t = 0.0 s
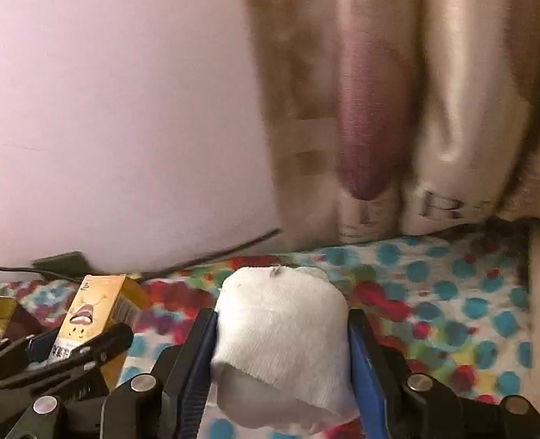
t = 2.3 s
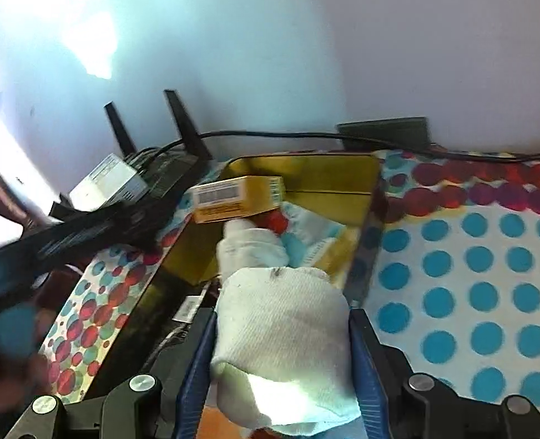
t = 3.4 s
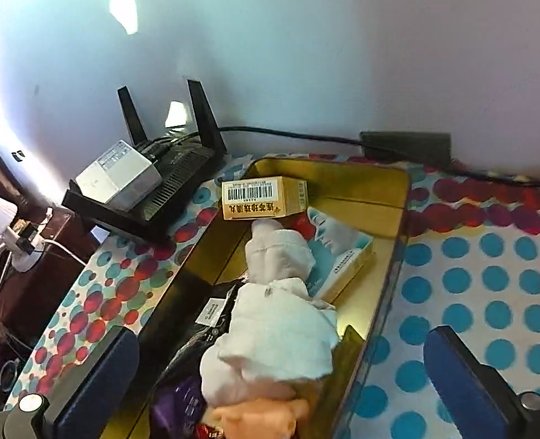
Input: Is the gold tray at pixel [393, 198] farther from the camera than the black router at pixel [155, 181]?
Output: no
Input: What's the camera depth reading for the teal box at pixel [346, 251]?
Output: around 25.8 centimetres
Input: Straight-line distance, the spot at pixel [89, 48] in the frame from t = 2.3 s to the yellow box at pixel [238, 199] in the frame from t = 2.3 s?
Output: around 35.2 centimetres
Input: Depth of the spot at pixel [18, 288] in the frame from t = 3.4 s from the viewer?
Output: around 73.9 centimetres
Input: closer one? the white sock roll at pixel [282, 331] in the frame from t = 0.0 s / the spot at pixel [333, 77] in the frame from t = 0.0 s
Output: the white sock roll at pixel [282, 331] in the frame from t = 0.0 s
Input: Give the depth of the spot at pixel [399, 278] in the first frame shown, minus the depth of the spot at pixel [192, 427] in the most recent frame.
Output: 8.6 centimetres
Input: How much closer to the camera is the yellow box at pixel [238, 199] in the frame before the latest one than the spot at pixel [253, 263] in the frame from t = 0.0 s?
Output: 9.4 centimetres
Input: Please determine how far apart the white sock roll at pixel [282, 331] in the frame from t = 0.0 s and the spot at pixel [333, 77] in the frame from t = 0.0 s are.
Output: around 20.1 centimetres
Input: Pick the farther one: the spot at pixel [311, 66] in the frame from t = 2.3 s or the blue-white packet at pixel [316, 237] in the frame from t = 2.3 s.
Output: the spot at pixel [311, 66] in the frame from t = 2.3 s
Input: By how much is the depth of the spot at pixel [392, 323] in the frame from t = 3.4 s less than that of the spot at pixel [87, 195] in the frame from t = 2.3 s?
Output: 16.1 centimetres
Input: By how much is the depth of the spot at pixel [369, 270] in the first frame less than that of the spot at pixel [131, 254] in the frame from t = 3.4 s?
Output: 6.7 centimetres
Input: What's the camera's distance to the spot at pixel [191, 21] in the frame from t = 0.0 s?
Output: around 22.7 centimetres
